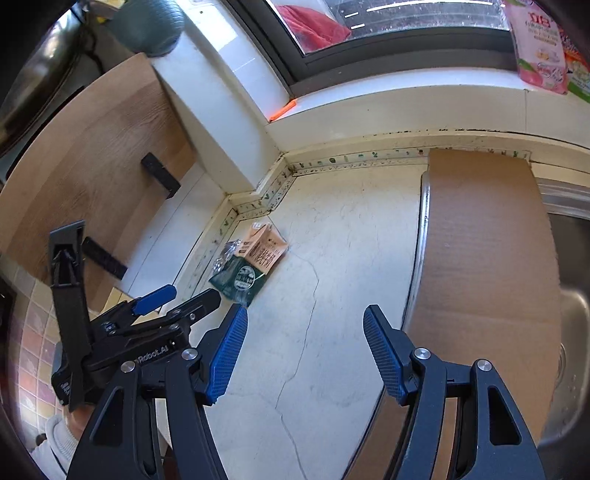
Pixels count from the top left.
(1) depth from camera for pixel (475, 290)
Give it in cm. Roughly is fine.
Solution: 15
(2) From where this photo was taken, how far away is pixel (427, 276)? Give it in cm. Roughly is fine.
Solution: 18
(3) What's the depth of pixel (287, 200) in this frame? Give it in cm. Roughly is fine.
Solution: 36
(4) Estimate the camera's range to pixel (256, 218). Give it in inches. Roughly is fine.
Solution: 15
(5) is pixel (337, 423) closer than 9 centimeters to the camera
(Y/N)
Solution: N
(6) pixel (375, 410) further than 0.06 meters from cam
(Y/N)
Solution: Y
